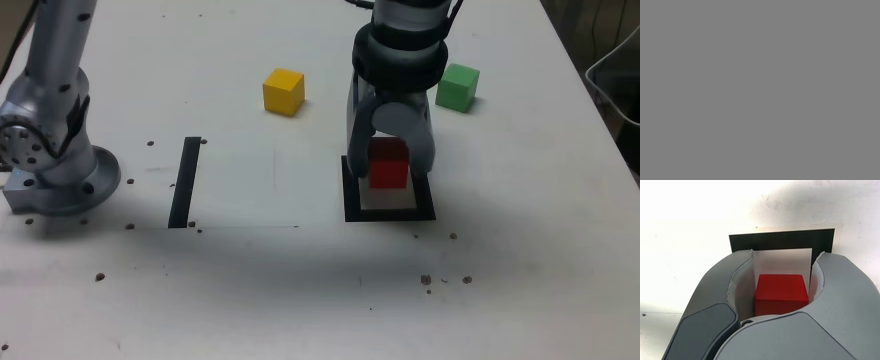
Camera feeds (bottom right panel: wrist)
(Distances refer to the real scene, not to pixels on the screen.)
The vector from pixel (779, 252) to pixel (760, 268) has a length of 28mm.
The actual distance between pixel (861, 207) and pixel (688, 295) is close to 207mm.
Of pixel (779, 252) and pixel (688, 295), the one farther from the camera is pixel (688, 295).
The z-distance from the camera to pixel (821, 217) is 140mm.
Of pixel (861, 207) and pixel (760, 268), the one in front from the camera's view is pixel (861, 207).
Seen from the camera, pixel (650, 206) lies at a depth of 148mm.
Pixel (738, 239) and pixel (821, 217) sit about 77mm from each other.
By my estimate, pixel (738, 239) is 158mm from the camera.
